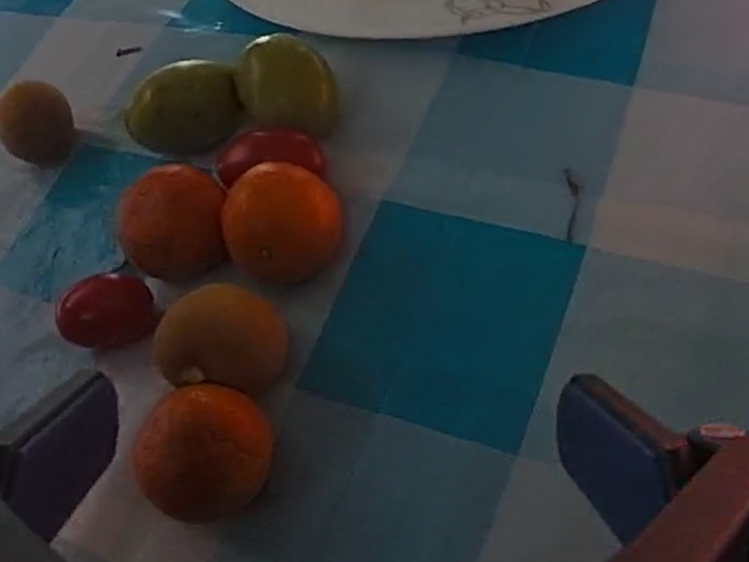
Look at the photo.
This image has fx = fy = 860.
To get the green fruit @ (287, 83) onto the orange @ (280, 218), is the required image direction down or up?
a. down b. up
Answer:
a
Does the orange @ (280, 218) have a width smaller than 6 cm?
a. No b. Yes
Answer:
b
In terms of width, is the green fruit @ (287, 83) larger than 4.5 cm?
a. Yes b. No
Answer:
b
